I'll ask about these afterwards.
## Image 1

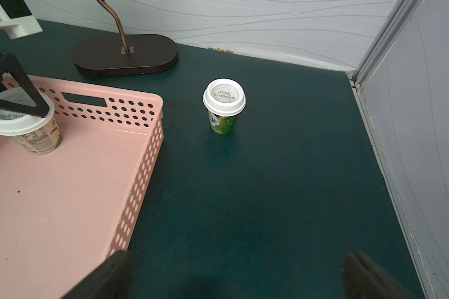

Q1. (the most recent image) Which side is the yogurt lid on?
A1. Left

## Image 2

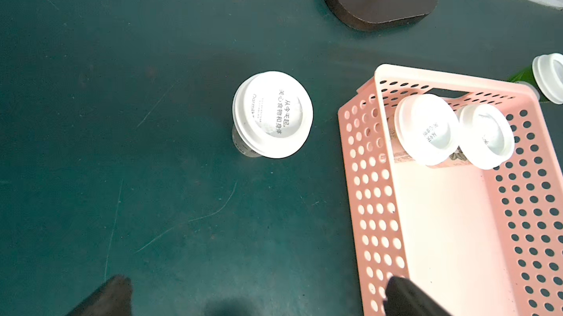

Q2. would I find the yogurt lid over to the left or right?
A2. Right

